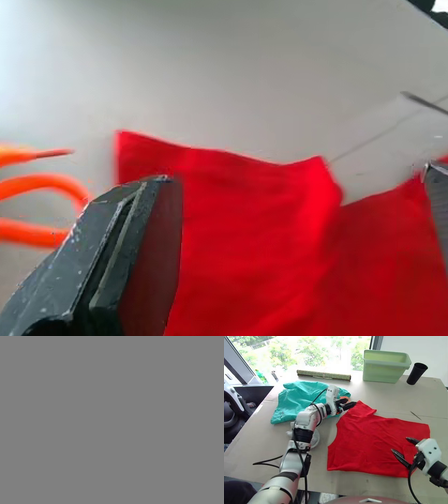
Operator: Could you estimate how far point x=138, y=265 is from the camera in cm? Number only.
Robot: 6.6
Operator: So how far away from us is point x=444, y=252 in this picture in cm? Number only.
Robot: 8.8
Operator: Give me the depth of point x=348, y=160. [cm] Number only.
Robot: 27.3
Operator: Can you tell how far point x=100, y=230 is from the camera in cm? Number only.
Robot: 7.0
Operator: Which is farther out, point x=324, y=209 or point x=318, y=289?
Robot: point x=324, y=209
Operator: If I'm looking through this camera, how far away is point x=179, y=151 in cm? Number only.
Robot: 22.2
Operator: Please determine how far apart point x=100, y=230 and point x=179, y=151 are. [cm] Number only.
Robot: 15.3
